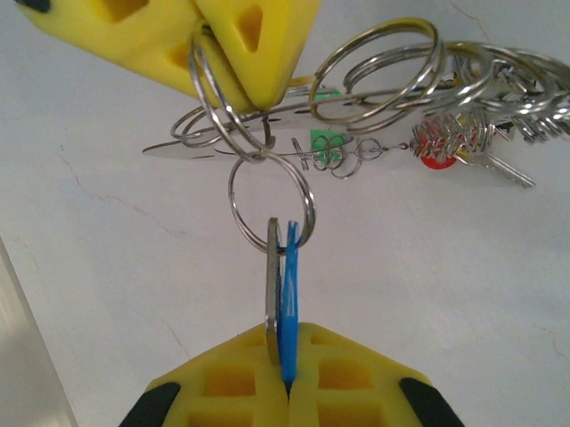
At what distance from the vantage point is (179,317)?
1.147 ft

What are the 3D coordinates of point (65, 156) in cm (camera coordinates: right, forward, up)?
(-24.7, 38.9, 6.4)

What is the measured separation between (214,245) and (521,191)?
22.9 centimetres

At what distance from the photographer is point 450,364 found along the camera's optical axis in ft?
0.75

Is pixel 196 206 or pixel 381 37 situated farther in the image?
pixel 196 206

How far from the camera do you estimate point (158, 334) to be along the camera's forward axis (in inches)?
14.63

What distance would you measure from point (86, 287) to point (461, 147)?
16.86 inches

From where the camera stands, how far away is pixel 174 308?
0.35 metres

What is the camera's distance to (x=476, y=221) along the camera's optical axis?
0.671 ft

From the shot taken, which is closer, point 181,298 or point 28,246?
point 181,298

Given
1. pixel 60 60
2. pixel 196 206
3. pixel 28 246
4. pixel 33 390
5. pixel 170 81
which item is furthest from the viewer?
pixel 33 390

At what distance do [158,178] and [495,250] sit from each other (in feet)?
0.90

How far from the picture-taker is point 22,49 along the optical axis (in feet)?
1.27

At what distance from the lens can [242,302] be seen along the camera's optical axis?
1.000 feet

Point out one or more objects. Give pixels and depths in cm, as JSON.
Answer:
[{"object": "blue-tagged key", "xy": [289, 294], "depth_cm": 6.5}]

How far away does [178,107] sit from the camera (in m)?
0.30

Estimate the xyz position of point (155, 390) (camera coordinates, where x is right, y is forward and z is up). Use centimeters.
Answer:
(-2.3, 6.3, -3.2)

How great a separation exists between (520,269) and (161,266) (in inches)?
11.74
